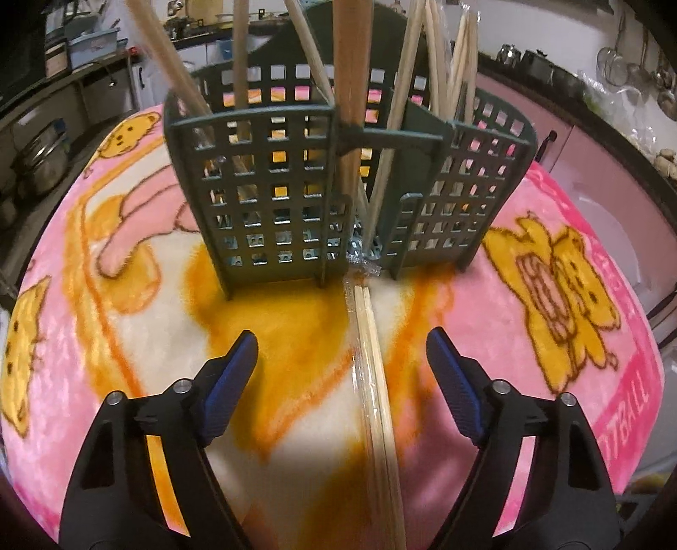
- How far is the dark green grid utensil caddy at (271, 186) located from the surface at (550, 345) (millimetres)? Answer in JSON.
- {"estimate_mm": 224}
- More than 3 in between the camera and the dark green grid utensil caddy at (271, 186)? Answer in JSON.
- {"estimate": true}
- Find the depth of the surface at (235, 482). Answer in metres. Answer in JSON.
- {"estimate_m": 0.088}
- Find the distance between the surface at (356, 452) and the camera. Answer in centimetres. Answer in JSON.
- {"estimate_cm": 10.5}
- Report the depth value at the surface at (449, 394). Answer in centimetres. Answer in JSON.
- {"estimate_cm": 9.0}
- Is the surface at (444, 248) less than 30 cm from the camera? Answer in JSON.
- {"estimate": true}
